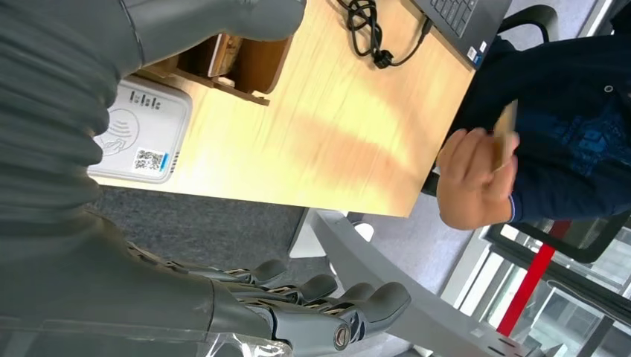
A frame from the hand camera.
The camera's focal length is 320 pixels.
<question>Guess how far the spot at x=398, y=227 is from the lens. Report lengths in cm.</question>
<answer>The spot at x=398, y=227 sits about 240.6 cm away.</answer>
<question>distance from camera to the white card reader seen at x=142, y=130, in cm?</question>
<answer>Its depth is about 26.6 cm.</answer>
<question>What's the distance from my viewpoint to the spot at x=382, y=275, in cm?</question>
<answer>Depth: 138.4 cm.</answer>
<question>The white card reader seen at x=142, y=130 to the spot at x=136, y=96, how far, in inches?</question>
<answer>1.1 in</answer>
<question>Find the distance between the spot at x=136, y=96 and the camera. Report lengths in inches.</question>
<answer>Approximately 9.9 in.</answer>
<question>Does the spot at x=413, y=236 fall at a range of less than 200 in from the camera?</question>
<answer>Yes.</answer>
